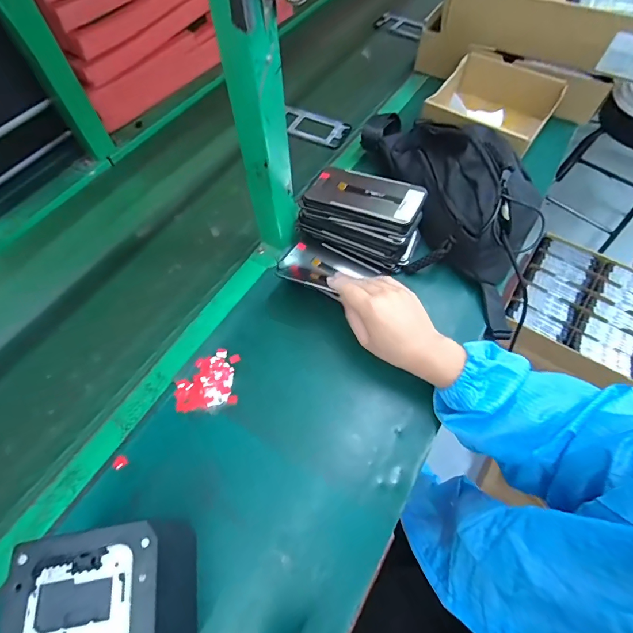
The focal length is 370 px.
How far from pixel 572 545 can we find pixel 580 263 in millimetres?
1068

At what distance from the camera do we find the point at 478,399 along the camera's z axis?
38.2 cm

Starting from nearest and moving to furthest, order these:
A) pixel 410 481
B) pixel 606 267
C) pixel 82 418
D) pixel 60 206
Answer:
pixel 410 481 < pixel 82 418 < pixel 60 206 < pixel 606 267

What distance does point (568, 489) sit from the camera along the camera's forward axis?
0.335 m

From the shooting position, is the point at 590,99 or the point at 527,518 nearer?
the point at 527,518

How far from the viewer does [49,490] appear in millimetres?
409

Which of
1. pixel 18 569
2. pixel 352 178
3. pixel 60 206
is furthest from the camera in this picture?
pixel 60 206

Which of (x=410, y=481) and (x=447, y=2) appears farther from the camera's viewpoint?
(x=447, y=2)

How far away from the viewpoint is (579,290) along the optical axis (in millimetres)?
1044

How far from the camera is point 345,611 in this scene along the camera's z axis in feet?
1.189

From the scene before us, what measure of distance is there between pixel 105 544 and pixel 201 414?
0.555 ft

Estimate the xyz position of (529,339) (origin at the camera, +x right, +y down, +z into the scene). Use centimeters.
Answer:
(57.2, 6.1, 100.0)

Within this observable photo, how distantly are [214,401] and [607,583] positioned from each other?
383mm

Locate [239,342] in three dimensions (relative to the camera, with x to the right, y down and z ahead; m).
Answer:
(-0.101, 0.035, 0.491)

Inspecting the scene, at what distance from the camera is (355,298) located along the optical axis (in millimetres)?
416

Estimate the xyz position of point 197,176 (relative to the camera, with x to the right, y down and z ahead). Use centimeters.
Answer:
(-22.8, -26.6, 70.8)

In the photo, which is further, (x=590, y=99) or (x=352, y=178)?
(x=590, y=99)

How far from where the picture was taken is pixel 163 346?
50.6 centimetres

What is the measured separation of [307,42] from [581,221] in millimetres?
1288

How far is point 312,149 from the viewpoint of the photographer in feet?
2.367

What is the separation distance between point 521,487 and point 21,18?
85.3 cm

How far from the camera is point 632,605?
20.4cm

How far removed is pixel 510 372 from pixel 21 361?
59.5cm
